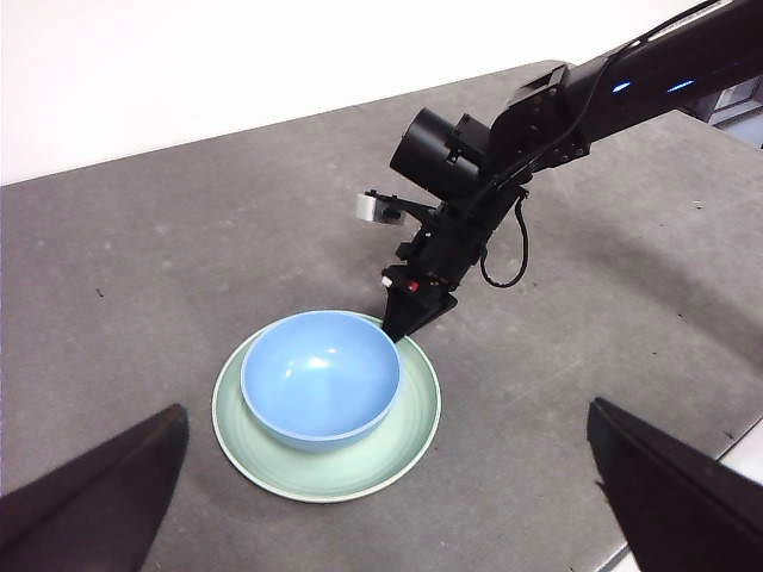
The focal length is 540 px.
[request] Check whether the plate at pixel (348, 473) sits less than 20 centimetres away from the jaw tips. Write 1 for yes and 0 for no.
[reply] 0
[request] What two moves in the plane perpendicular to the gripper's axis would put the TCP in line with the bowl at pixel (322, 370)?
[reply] left by 6.5 centimetres / down by 17.9 centimetres
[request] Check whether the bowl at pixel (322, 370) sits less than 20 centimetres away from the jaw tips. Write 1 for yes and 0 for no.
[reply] 0
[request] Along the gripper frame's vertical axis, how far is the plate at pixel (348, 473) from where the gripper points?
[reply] down by 23.1 centimetres
